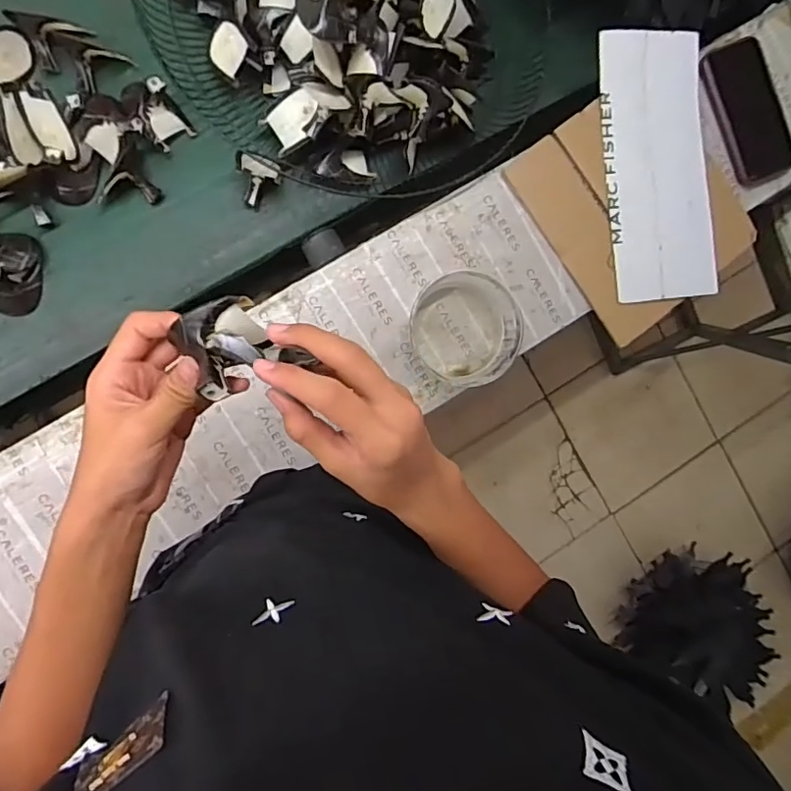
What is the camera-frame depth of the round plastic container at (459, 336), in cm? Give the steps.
Edges: (465, 270), (465, 388)
Real size across the line of sight: about 12.6 cm
Size in pixels = 388 - 270 = 118 px
Focal length: about 550 px
Depth = focal length * real size / size in pixels = 550 * 12.6 / 118 = 58.7 cm
